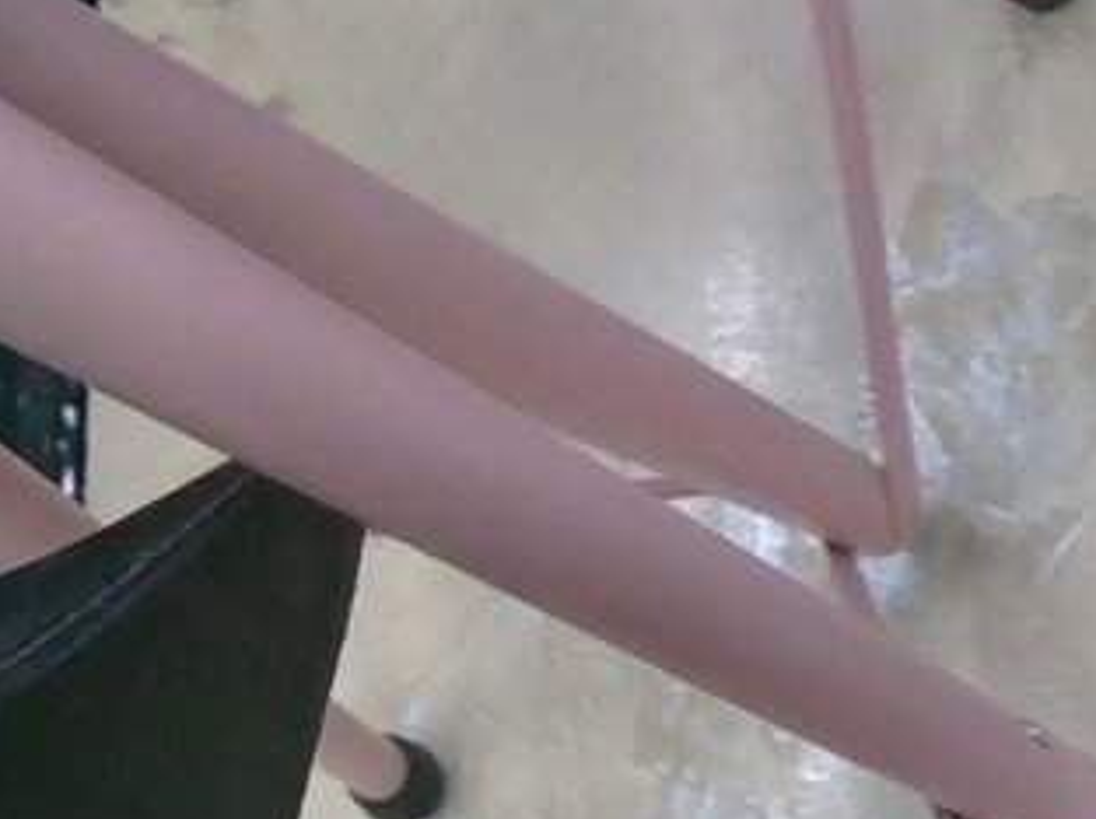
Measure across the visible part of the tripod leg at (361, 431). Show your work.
Physical size ≈ 1.4 cm
Edge pixels: (325, 503), (404, 347)
Apparent size = sqrt((404 - 325)^2 + (503 - 347)^2) = 175 px
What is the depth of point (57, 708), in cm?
8.8
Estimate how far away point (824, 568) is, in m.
0.347
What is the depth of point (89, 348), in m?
0.118
